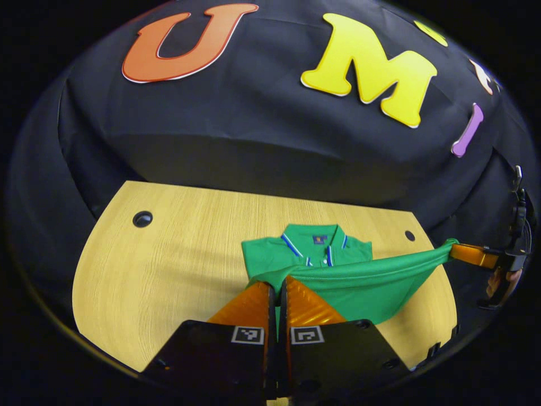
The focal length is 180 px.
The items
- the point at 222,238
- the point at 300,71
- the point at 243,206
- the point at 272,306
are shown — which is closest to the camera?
the point at 272,306

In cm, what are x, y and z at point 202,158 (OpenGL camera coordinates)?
(-16.6, 12.2, -40.5)

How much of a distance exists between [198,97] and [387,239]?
645 millimetres

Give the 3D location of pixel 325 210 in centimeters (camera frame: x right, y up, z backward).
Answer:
(15.9, -2.5, -50.4)

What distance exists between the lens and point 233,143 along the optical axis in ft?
1.241

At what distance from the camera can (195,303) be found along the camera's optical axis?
242 mm

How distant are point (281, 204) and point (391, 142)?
1.171ft

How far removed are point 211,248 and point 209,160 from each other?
23.4 centimetres

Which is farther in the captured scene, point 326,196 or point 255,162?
point 326,196

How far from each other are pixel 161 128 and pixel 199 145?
0.356ft

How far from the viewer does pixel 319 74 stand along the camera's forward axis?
25.7 cm

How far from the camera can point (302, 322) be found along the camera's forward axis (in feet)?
0.246

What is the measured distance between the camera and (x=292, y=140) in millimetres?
374

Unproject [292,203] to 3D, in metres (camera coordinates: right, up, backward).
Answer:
(0.061, -0.003, -0.501)

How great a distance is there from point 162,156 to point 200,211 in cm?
19.2

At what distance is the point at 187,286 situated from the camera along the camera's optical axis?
266 mm

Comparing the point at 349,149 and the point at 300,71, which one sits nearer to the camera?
the point at 300,71

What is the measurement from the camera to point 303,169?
0.435 metres

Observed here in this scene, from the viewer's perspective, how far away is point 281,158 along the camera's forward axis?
0.410 m

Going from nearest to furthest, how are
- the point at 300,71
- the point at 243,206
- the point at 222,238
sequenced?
the point at 300,71 → the point at 222,238 → the point at 243,206

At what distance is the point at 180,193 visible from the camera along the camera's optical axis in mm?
455

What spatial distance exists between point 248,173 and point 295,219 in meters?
0.176

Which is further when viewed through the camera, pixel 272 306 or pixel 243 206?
pixel 243 206
